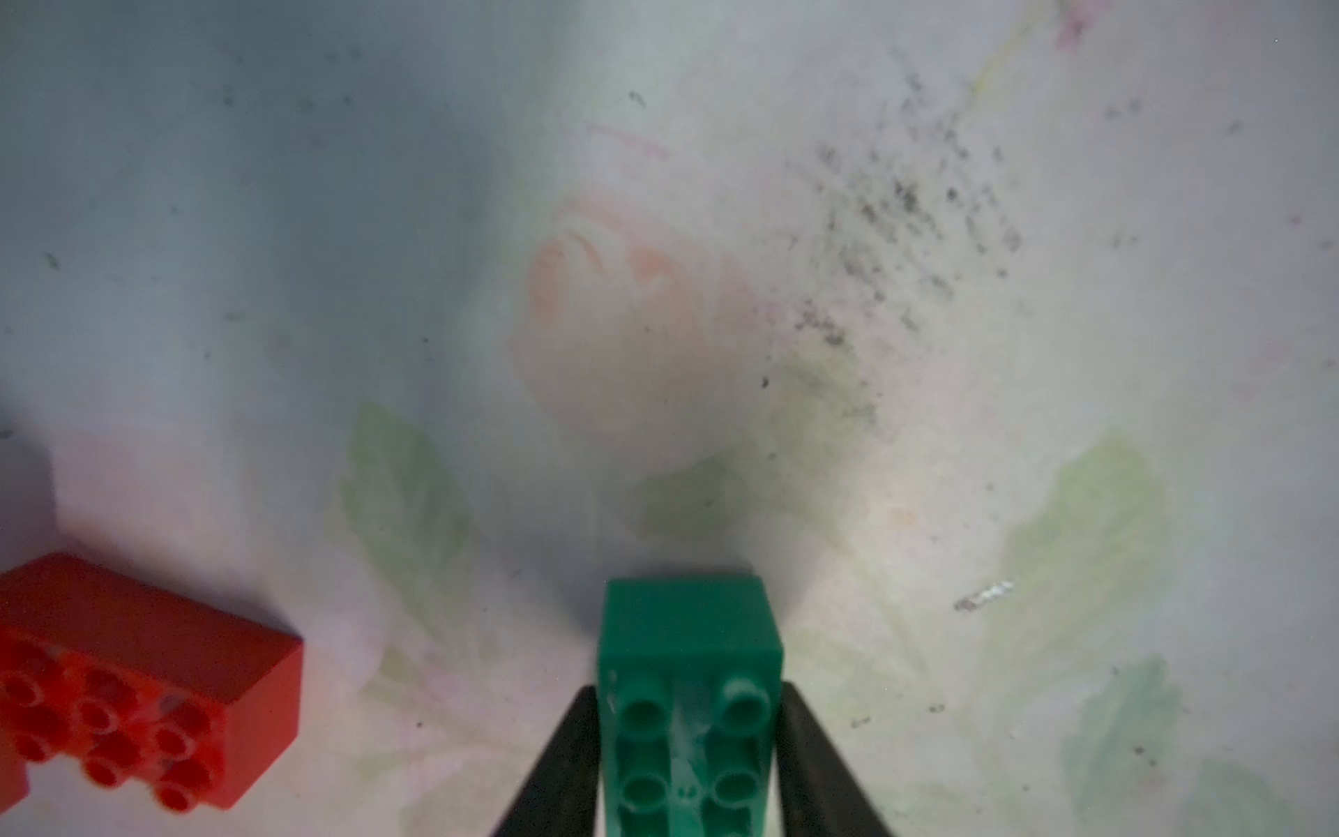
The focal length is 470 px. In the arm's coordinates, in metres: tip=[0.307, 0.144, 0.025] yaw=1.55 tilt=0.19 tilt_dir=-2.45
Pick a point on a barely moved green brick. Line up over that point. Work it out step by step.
Barely moved green brick: pixel (688, 630)
Going straight down, the gripper lands at: (679, 702)
Gap right in the image ≈ 0.003 m
Gap up in the image ≈ 0.021 m
Image right, in the arm's axes = (cos(yaw), sin(yaw)) = (cos(1.55), sin(1.55)) = (0.021, 1.000)
Image up, in the arm's axes = (-sin(yaw), cos(yaw)) = (-1.000, 0.021)
Move = gap right · image right + gap up · image up = 0.003 · (0.021, 1.000) + 0.021 · (-1.000, 0.021) = (-0.021, 0.003) m
New position = tip + move = (0.307, 0.144) + (-0.021, 0.003) = (0.286, 0.147) m
Length of the move = √((-0.021)² + 0.003²) = 0.021 m
Already lined up (within 0.02 m)? 0.021 ≥ 0.02, so no
